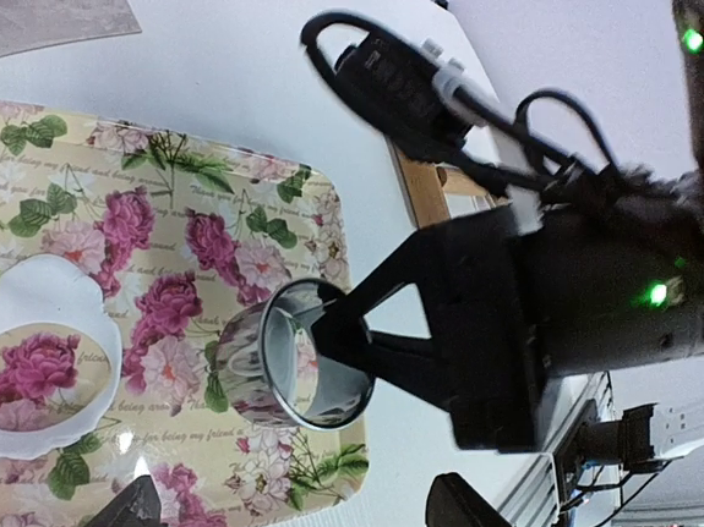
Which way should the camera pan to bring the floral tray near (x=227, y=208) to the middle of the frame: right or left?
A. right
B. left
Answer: B. left
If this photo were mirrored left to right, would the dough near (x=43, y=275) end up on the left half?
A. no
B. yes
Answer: A. no
